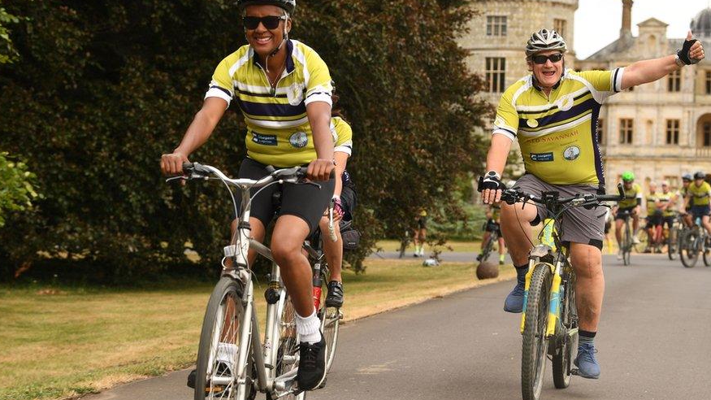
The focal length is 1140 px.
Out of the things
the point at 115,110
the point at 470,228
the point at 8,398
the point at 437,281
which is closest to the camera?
the point at 8,398

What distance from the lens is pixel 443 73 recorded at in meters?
21.8

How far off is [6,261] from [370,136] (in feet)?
20.3

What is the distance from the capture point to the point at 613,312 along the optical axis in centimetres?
1328

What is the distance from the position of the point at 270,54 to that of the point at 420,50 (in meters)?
13.0

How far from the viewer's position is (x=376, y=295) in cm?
1618

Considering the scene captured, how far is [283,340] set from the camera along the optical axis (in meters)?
5.97

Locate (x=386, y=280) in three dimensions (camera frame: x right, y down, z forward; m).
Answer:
(0.58, 1.50, 21.29)

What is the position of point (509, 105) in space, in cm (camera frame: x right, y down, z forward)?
(102, -63, 753)

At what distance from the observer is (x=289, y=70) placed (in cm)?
591

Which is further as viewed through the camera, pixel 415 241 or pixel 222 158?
pixel 415 241

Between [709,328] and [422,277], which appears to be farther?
[422,277]

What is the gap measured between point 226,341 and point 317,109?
1.35 meters

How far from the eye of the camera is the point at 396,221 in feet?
67.4

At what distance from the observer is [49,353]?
1040cm

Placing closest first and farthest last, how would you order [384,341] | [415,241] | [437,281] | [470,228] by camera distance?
[384,341] < [437,281] < [415,241] < [470,228]

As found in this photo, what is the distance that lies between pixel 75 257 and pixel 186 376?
1464 cm

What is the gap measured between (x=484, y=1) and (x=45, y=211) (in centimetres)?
1391

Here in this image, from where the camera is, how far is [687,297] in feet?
52.5

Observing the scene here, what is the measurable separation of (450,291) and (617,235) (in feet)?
35.3

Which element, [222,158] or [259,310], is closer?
[259,310]

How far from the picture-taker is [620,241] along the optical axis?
25.6 metres

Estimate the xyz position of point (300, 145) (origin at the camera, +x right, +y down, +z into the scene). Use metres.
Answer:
(-0.30, -0.30, 6.15)
